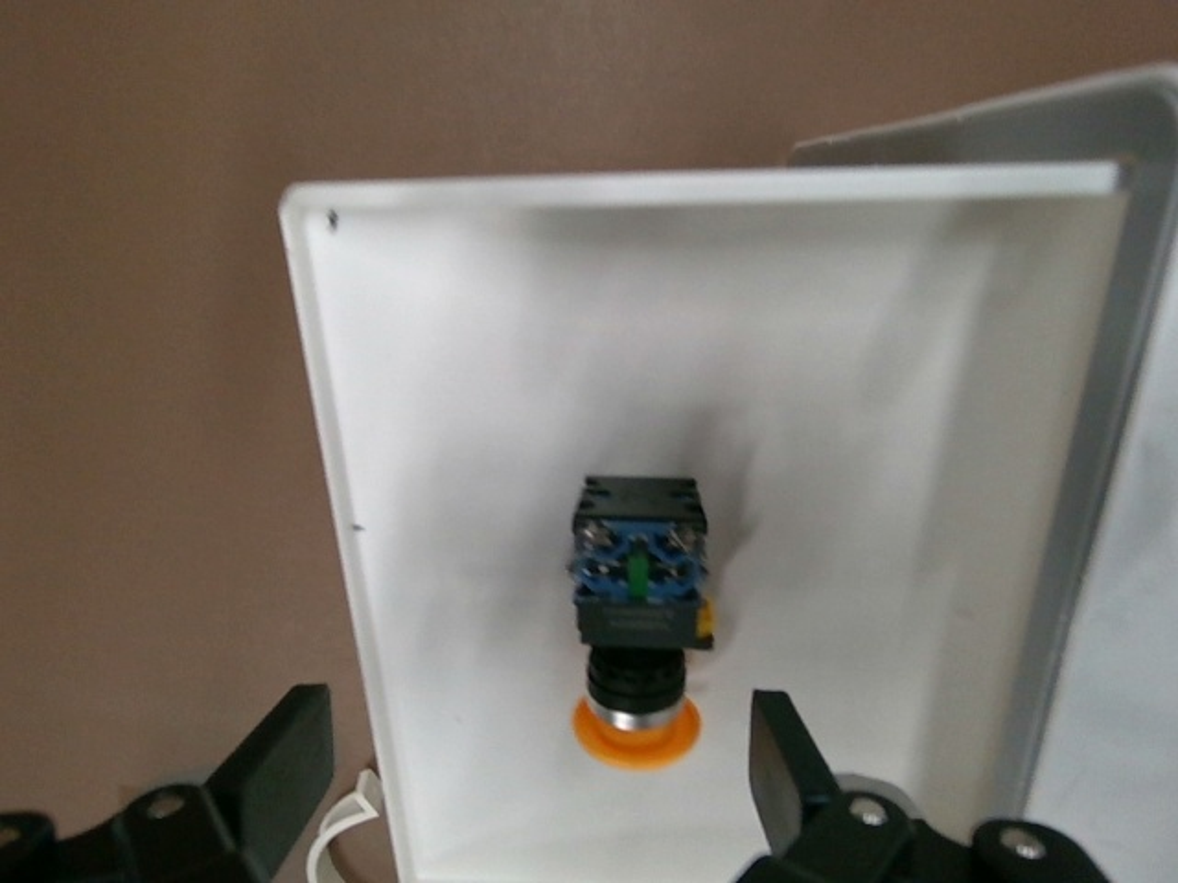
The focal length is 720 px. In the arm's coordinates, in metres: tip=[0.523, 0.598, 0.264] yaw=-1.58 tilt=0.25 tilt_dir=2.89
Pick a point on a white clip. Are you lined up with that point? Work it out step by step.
White clip: at (361, 804)
Where the gripper would land: (569, 566)
Error right in the image ≈ -0.169 m
Error up in the image ≈ -0.305 m
Image right, in the arm's axes = (cos(yaw), sin(yaw)) = (cos(-1.58), sin(-1.58)) = (-0.009, -1.000)
Image up, in the arm's axes = (-sin(yaw), cos(yaw)) = (1.000, -0.009)
Move = error right · image right + error up · image up = -0.169 · (-0.009, -1.000) + (-0.305) · (1.000, -0.009) = (-0.303, 0.172) m
New position = tip + move = (0.523, 0.598) + (-0.303, 0.172) = (0.220, 0.770) m
Length of the move = √((-0.303)² + 0.172²) = 0.348 m
Lined up (within 0.02 m)? 0.348 ≥ 0.02, so no
